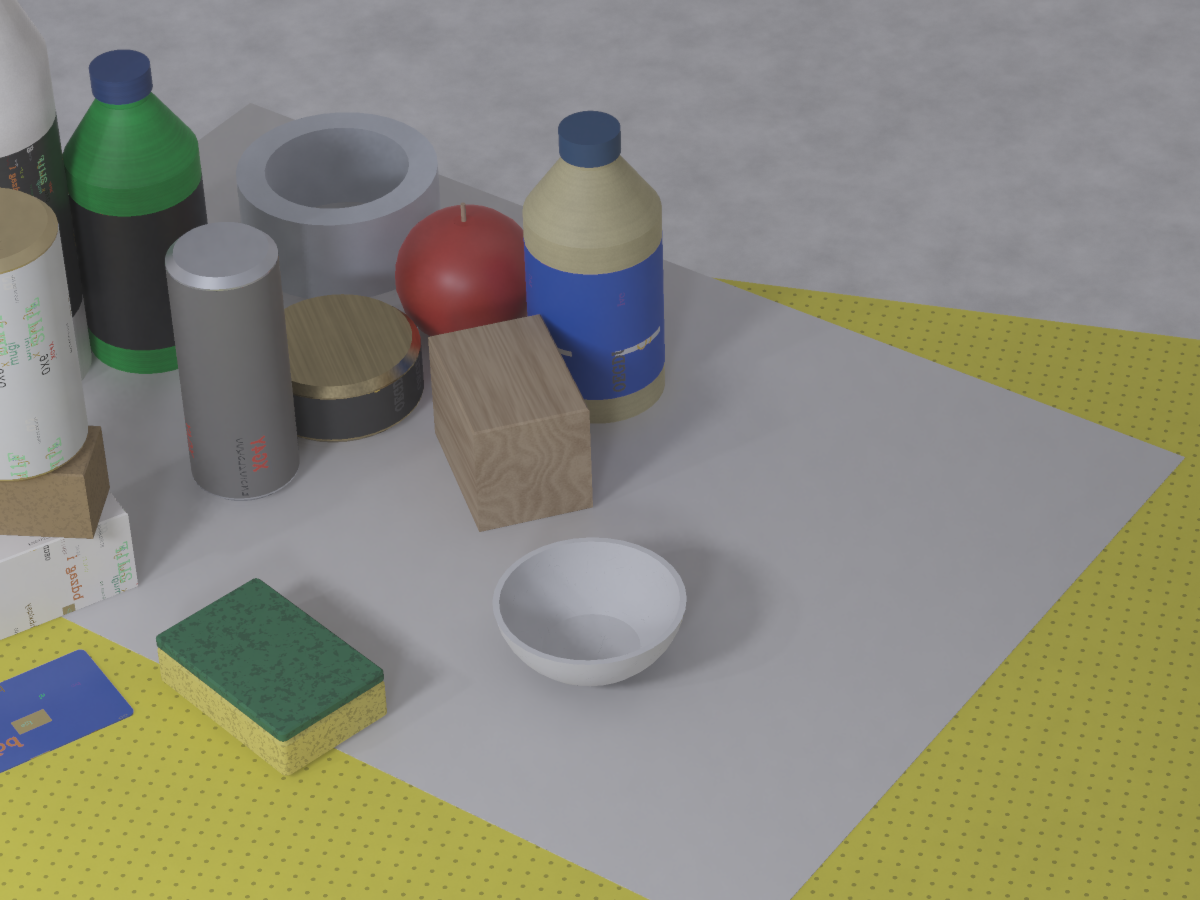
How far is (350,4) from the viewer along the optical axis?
385.0 cm

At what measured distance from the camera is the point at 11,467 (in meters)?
1.599

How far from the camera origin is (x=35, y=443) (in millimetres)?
1595

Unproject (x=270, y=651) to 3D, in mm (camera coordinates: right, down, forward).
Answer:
(-148, 91, 1599)

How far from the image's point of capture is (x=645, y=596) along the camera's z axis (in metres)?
1.642

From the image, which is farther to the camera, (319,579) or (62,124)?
(62,124)

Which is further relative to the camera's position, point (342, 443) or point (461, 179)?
point (461, 179)

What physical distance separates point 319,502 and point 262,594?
105 millimetres

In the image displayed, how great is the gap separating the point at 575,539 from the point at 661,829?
0.545 feet

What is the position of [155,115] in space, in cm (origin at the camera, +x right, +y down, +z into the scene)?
(-21.8, -16.4, 174.3)

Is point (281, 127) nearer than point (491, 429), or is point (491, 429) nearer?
point (491, 429)

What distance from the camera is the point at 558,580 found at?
64.89 inches

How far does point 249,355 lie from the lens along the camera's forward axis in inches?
65.76

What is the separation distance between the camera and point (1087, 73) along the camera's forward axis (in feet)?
12.145

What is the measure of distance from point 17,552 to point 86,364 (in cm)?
20.1

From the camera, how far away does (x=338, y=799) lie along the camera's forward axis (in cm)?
156.3

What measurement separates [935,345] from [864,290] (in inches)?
63.23
